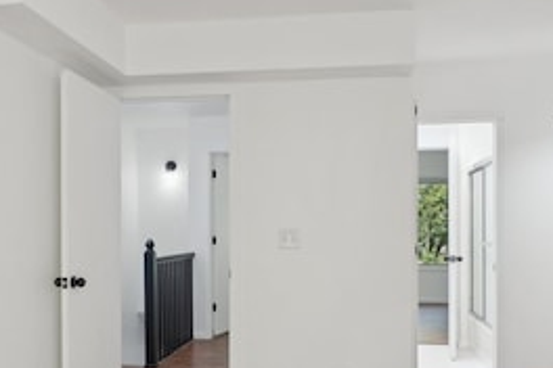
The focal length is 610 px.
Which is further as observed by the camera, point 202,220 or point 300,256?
point 202,220

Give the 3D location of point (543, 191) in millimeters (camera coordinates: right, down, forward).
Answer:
(1963, 72, 4590)

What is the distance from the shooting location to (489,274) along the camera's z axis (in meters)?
5.33

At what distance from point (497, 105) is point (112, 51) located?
2828 mm

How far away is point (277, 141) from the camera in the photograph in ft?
12.6

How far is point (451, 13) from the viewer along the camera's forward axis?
363 centimetres

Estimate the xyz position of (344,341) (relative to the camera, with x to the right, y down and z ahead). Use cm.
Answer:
(41, 98, 370)

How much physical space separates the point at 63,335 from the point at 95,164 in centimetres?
100

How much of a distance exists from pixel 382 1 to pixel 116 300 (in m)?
2.36

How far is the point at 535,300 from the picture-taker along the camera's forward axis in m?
4.51

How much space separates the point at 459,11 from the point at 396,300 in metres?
1.70

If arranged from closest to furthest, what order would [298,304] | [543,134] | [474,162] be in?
[298,304]
[543,134]
[474,162]

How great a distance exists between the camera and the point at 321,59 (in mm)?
3579

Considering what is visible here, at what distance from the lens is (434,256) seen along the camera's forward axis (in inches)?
412

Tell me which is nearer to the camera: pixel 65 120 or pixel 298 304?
pixel 65 120

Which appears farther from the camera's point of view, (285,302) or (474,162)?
(474,162)

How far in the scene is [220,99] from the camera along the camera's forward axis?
401 cm

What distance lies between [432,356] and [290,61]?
11.9 ft

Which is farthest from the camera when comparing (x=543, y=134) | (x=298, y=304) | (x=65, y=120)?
(x=543, y=134)

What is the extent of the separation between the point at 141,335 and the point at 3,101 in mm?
3972

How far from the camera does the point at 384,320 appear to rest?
3.67 m

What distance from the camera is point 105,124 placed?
3661mm

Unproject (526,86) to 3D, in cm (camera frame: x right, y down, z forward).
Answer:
(185, -70, 469)
